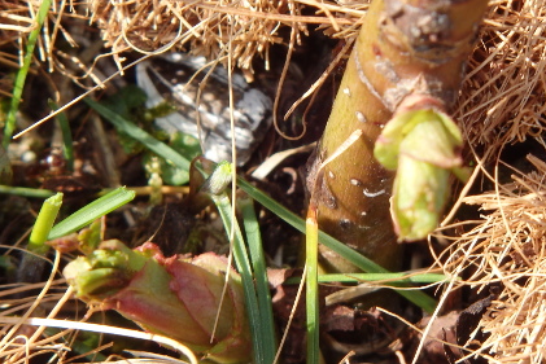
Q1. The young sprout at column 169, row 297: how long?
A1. The longest measurement of the young sprout at column 169, row 297 is around 0.033 m.

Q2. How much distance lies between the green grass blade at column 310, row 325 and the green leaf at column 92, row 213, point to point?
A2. The real-world distance between the green grass blade at column 310, row 325 and the green leaf at column 92, row 213 is approximately 0.046 m.

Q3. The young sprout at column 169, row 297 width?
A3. The real width of the young sprout at column 169, row 297 is roughly 0.015 m.

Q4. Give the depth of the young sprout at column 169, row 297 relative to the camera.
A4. Looking through the camera, the young sprout at column 169, row 297 is about 0.162 m away.

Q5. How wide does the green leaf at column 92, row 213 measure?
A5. The real-world width of the green leaf at column 92, row 213 is close to 0.003 m.

